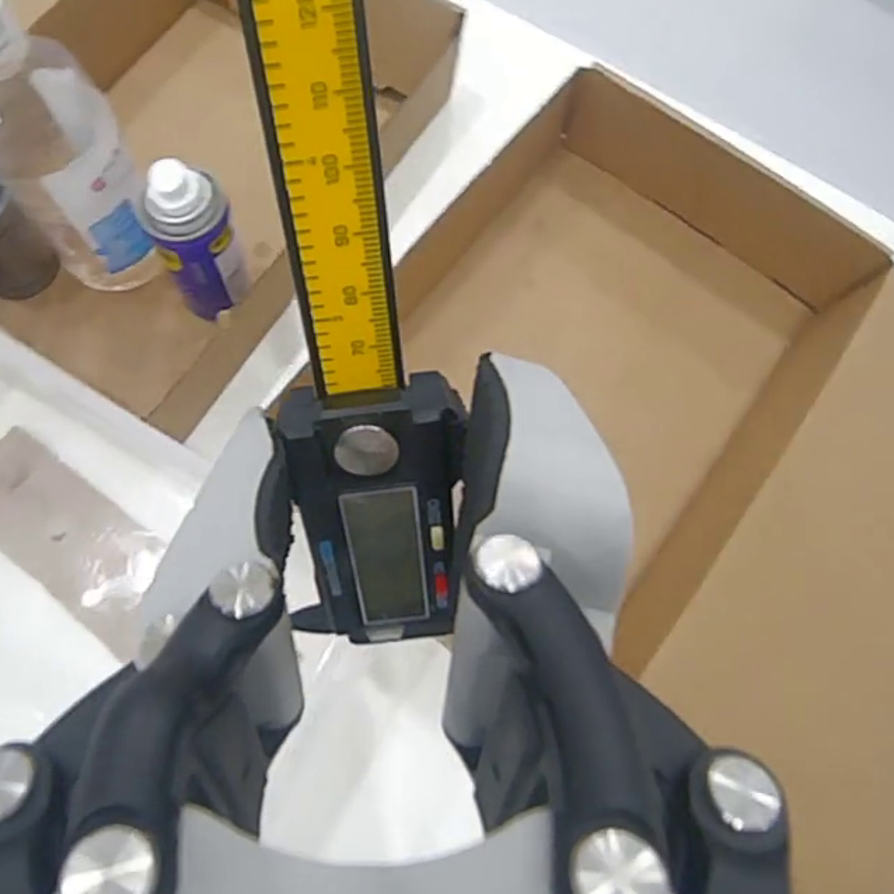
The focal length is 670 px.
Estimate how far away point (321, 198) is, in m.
0.107
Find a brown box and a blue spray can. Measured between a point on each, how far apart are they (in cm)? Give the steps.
Brown box: pixel (880, 587), depth ≈ 33.5 cm
Blue spray can: pixel (189, 227), depth ≈ 32.4 cm
Difference in the image plane ≈ 39.3 cm
Depth difference = 33.5 − 32.4 = 1.1 cm
Total distance = √(difference in the image plane² + depth difference²) = √(39.3² + 1.1²) = 39.3 cm
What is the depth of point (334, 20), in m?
0.094
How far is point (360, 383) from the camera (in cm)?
12.6
